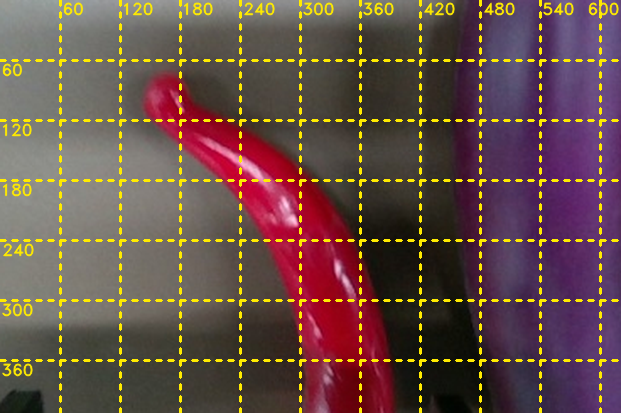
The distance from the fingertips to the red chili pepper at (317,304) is 32 millimeters.
